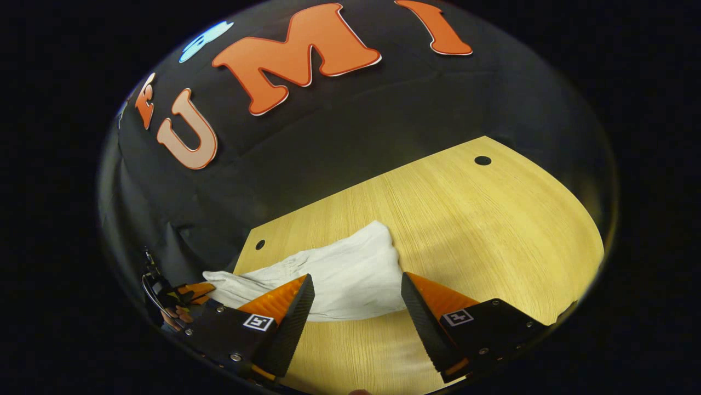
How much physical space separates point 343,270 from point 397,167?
41.6cm

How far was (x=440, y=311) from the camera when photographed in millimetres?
76

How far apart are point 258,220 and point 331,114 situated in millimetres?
603

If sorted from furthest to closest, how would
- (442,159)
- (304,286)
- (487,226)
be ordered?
(442,159) > (487,226) > (304,286)

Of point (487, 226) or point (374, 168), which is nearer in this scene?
point (487, 226)

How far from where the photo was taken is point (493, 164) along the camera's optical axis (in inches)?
14.69

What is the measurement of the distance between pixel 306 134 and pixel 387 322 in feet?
1.763

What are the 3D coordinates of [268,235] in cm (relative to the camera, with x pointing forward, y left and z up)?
(66.4, 34.8, -16.0)

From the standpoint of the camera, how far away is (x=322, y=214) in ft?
1.944

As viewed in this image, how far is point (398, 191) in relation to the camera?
49.7 cm

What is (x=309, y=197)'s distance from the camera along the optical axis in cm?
64.1

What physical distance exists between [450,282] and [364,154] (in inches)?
17.68

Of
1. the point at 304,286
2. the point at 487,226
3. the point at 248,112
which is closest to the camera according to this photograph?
the point at 304,286

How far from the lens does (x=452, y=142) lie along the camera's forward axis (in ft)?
1.632

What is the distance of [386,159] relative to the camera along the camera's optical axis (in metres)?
0.542

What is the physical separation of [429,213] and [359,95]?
376 millimetres

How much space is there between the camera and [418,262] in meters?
0.313

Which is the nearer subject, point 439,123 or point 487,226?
point 487,226

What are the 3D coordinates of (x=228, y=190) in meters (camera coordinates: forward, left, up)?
(0.562, 0.484, 0.050)

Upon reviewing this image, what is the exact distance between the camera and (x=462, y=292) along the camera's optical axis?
0.219 meters

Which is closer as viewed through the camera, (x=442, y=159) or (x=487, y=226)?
(x=487, y=226)

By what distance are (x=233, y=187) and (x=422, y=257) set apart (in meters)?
0.665

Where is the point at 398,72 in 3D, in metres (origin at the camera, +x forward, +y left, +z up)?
(0.313, -0.118, 0.370)
